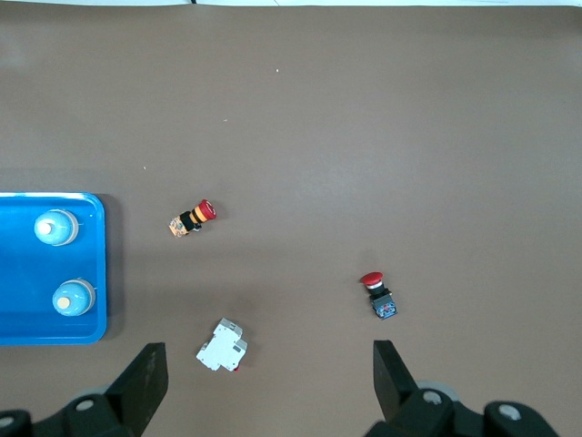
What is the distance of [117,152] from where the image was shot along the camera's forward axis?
0.62 m

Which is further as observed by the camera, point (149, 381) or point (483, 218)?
point (483, 218)

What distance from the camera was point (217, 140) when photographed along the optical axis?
2.059 feet

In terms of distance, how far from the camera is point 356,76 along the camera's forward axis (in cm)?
62.7

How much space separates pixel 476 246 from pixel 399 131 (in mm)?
253

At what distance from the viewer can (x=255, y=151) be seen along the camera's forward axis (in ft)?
2.07

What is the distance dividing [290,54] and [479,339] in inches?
24.65

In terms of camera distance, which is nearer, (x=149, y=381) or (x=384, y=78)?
(x=149, y=381)

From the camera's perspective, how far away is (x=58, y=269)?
630mm

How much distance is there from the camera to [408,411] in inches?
3.90

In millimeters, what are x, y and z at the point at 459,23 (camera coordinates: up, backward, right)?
(353, -626, 299)

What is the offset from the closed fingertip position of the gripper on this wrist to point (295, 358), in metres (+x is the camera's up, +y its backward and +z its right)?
(-0.195, -0.483, 0.014)

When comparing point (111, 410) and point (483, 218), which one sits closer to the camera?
point (111, 410)

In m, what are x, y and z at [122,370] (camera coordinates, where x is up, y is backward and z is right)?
(-0.276, -0.642, -0.314)

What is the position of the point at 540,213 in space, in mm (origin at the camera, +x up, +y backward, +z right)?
(12, -643, 456)

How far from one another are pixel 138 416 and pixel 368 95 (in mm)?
615

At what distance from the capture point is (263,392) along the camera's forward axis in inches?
25.53

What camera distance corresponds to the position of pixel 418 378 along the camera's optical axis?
2.139 feet

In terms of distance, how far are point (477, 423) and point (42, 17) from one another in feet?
2.70

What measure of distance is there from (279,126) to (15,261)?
0.54 m

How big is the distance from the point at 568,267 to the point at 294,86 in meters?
0.61

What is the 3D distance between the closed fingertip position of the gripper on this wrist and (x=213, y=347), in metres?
0.49

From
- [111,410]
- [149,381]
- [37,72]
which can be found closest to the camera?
[111,410]

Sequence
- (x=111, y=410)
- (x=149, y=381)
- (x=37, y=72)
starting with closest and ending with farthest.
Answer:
1. (x=111, y=410)
2. (x=149, y=381)
3. (x=37, y=72)

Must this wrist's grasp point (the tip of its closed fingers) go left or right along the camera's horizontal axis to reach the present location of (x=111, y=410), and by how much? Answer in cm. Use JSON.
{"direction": "left", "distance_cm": 4.4}

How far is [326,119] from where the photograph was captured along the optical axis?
63.0 centimetres

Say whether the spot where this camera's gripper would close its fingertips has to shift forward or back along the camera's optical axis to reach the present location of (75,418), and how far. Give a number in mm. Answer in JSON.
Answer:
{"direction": "back", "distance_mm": 66}
